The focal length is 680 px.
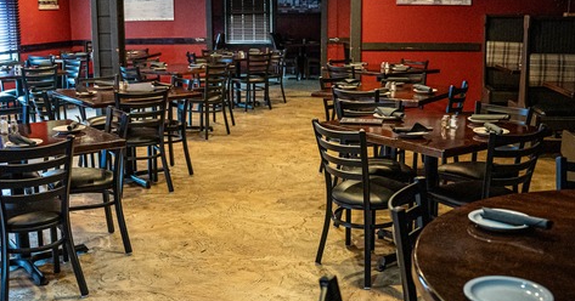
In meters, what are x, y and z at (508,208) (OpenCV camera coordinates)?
(0.72, 0.19, 2.28)

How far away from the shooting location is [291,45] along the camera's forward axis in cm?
1483

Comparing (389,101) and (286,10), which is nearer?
(389,101)

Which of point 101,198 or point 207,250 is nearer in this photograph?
point 207,250

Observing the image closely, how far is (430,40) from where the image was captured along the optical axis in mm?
9236

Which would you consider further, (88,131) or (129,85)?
(129,85)

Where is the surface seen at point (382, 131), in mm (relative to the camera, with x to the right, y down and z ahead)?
(527, -104, 3849)

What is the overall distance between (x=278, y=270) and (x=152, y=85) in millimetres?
2689

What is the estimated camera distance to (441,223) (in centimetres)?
212

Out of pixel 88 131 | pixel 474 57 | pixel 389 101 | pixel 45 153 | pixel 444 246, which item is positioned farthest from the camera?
pixel 474 57

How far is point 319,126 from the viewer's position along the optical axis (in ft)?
12.2

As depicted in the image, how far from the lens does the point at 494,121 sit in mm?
4086

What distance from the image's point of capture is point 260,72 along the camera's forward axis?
33.7ft

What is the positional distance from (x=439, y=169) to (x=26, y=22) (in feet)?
31.0

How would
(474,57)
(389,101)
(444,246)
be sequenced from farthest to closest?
(474,57)
(389,101)
(444,246)

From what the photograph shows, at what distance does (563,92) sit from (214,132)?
159 inches

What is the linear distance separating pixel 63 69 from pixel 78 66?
19 cm

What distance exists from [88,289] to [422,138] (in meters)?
1.94

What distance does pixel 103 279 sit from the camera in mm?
3706

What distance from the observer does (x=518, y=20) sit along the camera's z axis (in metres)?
7.87

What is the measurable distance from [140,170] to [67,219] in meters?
2.64

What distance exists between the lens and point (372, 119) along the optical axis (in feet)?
13.9

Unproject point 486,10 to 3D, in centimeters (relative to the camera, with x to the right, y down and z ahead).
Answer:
(261, -184, 915)
